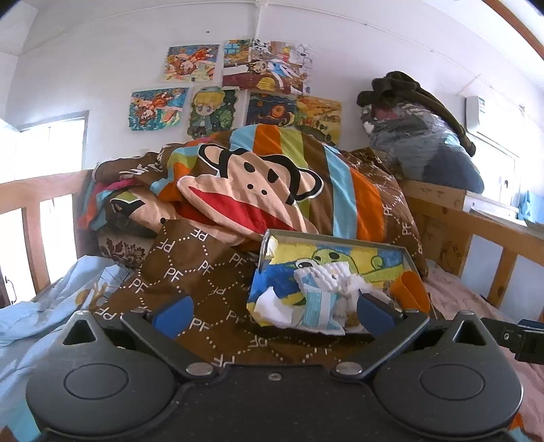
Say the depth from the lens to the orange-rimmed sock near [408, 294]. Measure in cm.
around 40.2 cm
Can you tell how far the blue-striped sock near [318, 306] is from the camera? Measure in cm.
around 39.4 cm
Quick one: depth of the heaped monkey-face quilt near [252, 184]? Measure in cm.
around 60.1 cm
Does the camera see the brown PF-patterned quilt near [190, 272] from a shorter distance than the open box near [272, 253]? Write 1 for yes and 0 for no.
1
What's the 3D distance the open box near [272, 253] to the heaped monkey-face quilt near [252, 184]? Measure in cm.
around 17.5 cm
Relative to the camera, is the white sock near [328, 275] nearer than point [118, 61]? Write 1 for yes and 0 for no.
1
